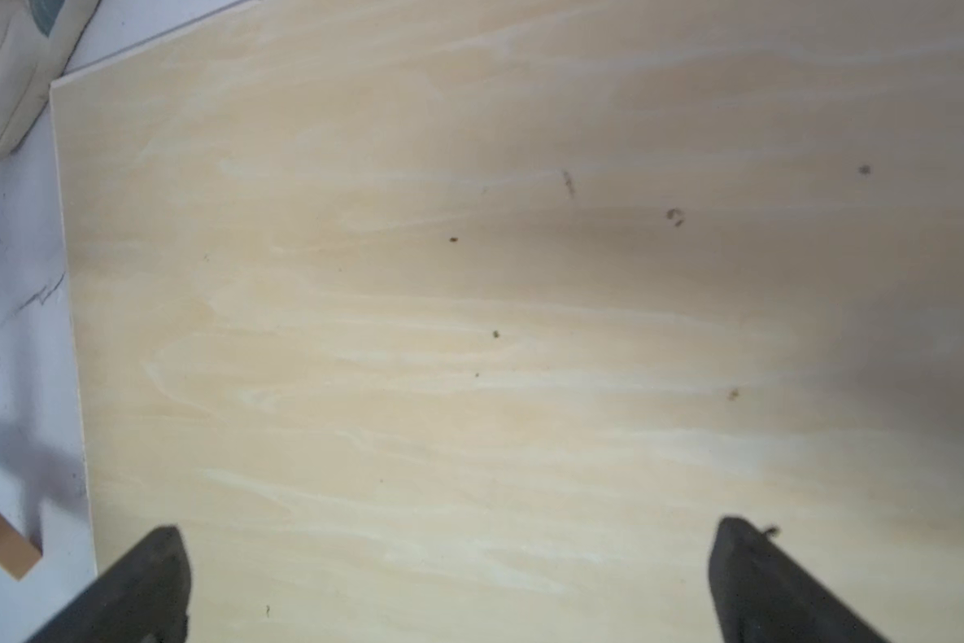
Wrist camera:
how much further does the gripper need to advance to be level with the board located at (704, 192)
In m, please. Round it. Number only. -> 0.07
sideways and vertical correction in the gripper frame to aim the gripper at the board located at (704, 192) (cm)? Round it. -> right: 6; up: 4
